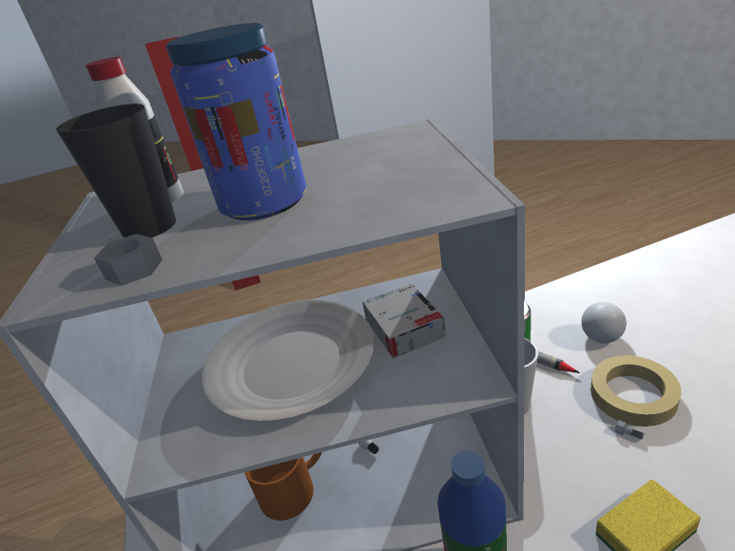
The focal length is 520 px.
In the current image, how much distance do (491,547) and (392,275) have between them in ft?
6.01

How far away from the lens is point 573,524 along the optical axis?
615mm

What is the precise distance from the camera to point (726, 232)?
1.05 m

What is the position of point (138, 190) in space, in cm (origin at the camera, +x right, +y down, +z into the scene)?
(-19.0, -7.1, 43.3)

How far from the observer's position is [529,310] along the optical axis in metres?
0.74

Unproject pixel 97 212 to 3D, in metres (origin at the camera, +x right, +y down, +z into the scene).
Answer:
(-0.274, -0.064, 0.530)

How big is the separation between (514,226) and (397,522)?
1.388ft

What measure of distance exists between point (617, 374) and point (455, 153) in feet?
1.58

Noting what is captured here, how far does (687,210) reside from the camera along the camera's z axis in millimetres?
2373

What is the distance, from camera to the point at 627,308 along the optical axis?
91.1 centimetres

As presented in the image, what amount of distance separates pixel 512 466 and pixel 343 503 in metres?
0.23

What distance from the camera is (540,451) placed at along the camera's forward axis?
0.70 metres

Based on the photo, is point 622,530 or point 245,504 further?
point 245,504

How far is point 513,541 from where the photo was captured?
61.0 cm

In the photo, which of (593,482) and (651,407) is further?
(651,407)

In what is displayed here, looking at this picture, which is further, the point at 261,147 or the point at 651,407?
the point at 651,407

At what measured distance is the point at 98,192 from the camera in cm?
43.3
